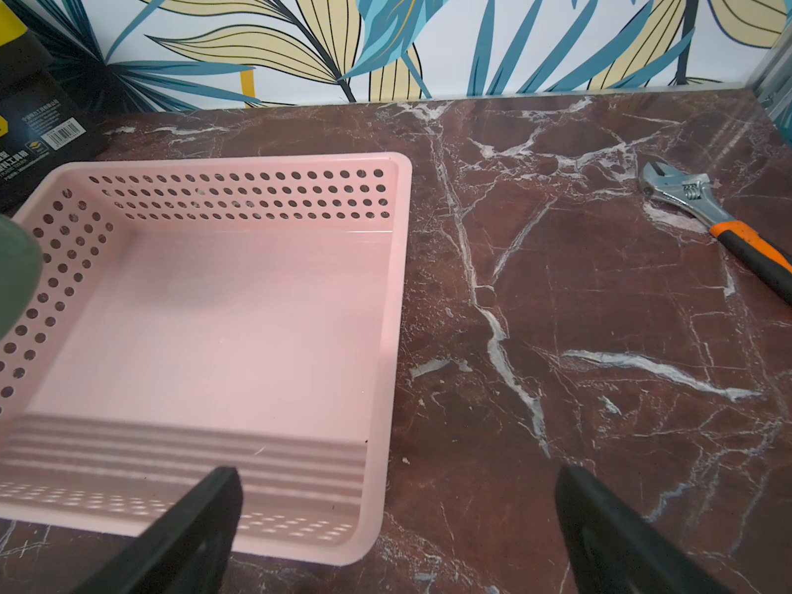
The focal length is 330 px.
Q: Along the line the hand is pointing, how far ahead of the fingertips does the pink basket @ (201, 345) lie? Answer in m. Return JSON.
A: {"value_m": 0.185}
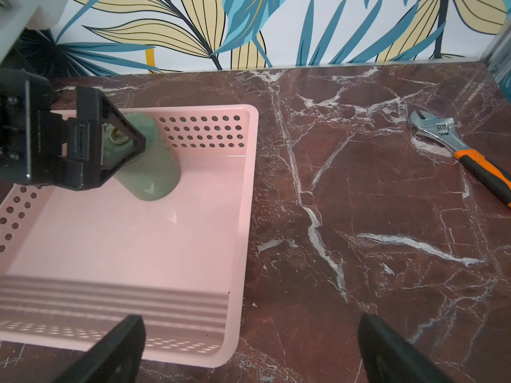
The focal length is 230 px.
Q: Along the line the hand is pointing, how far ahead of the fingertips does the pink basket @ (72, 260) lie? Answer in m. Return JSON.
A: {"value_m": 0.167}
